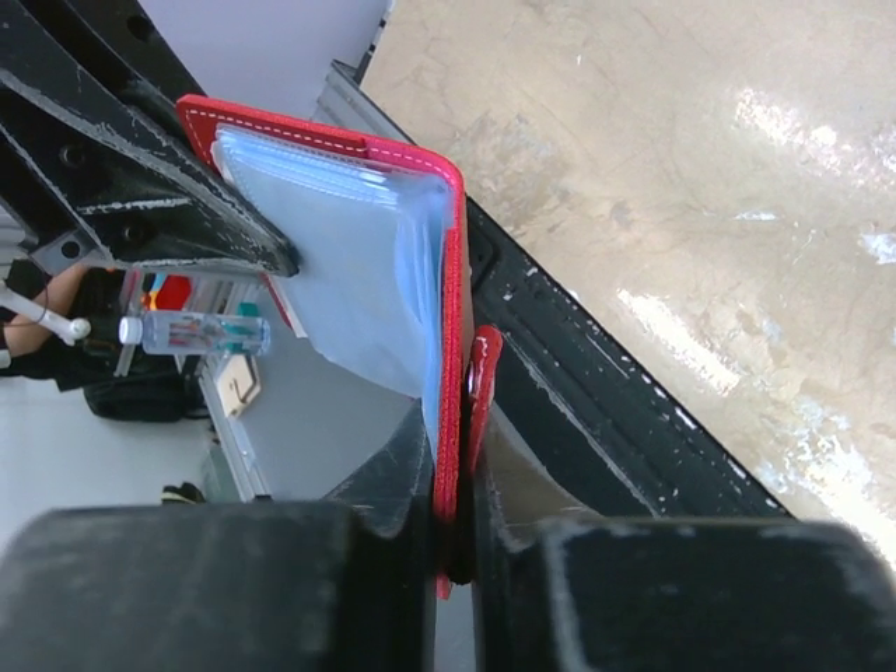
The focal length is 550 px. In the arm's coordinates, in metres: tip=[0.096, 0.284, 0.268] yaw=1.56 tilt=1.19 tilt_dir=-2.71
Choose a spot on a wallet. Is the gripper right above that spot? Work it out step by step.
Wallet: pixel (368, 206)
Going straight down, the gripper lands at: (770, 409)
Error right in the image ~ 0.004 m
Error up in the image ~ 0.048 m
Image right, in the arm's axes = (cos(yaw), sin(yaw)) = (cos(1.56), sin(1.56)) = (0.011, 1.000)
Image up, in the arm's axes = (-sin(yaw), cos(yaw)) = (-1.000, 0.011)
Move = error right * image right + error up * image up = 0.004 * (0.011, 1.000) + 0.048 * (-1.000, 0.011) = (-0.048, 0.005) m
Goal = tip + move = (0.096, 0.284) + (-0.048, 0.005) = (0.048, 0.289) m
Distance to move = sqrt((-0.048)**2 + 0.005**2) = 0.048 m
Lined up (within 0.02 m)? 0.048 >= 0.02, so no
